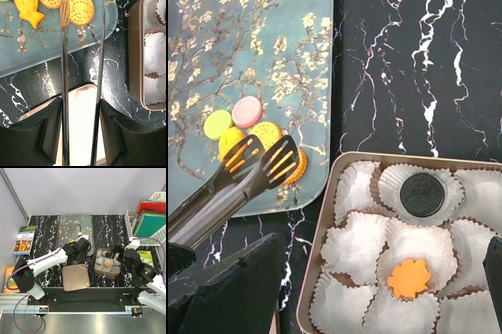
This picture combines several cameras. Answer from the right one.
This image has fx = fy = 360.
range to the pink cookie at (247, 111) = 18.8in
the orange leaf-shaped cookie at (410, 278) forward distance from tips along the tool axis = 3.2in
